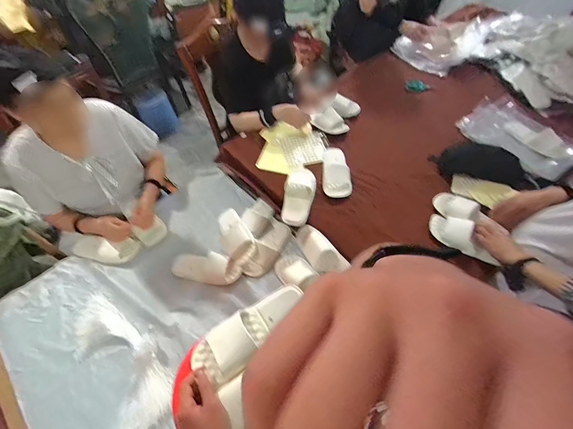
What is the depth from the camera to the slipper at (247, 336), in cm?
63.9
